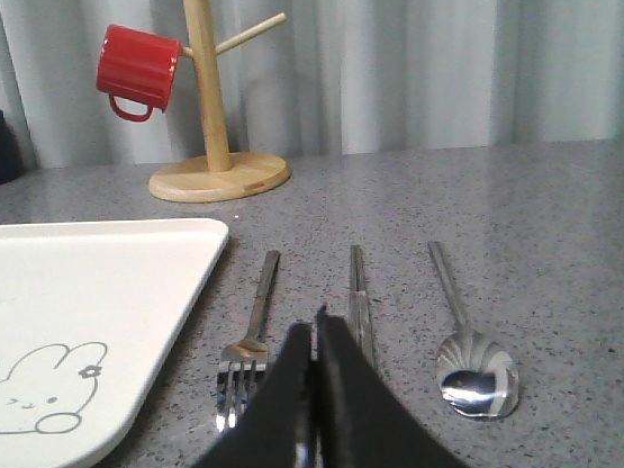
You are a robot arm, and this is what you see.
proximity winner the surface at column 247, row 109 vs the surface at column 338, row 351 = The surface at column 338, row 351.
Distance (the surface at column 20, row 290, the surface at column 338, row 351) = 13.9 inches.
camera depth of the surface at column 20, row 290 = 15.2 inches.
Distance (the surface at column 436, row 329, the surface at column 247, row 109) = 17.0 inches.
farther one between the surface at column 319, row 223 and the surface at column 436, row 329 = The surface at column 319, row 223.
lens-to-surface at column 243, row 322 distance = 13.0 inches.
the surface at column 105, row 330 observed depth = 13.0 inches.
